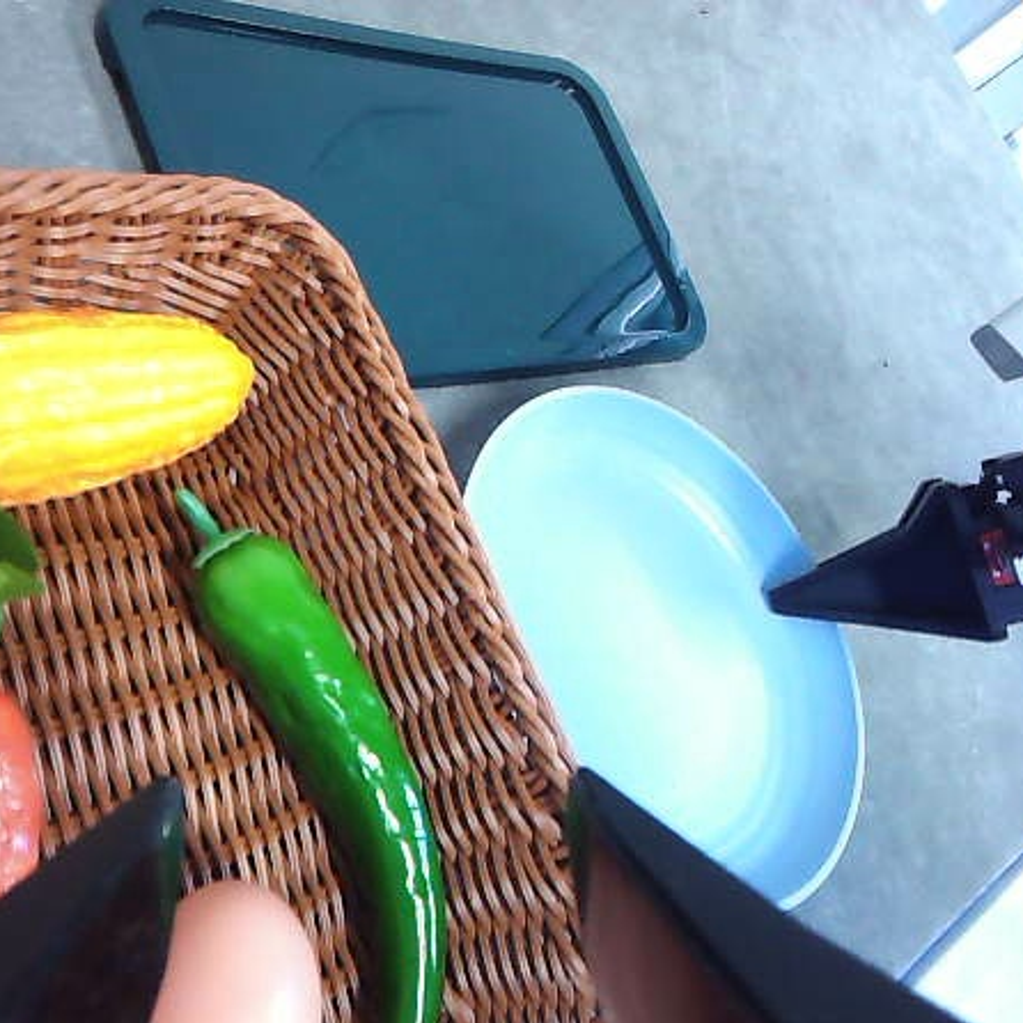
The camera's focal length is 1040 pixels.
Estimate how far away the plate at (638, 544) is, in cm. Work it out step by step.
Real span ≈ 21.2 cm
Opposite edges: (572, 387), (803, 900)
Apparent span = √((803 − 572)² + (900 − 387)²) = 563 px
Distance from the camera = focal length × real span ÷ apparent span = 1040 × 21.2 ÷ 563 = 39.2 cm
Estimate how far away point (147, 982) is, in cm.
10.8
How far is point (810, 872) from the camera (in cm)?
38.8
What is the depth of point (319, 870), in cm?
29.0
